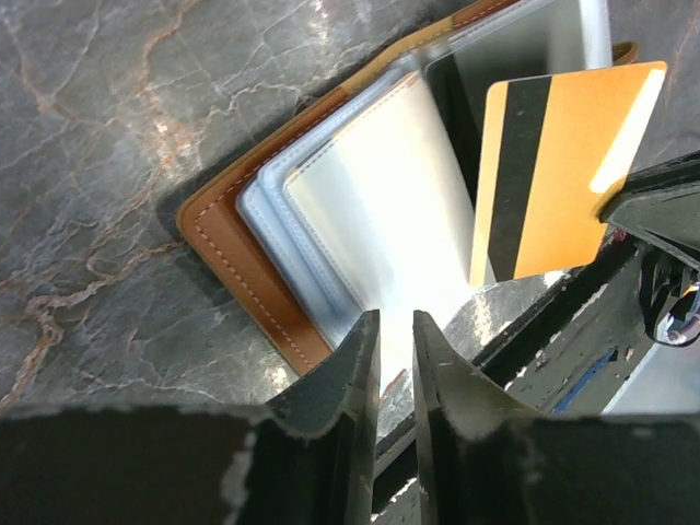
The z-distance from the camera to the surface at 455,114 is fourteen centimetres.
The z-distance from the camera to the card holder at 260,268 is thirteen centimetres.
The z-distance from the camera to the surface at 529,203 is sixteen centimetres.
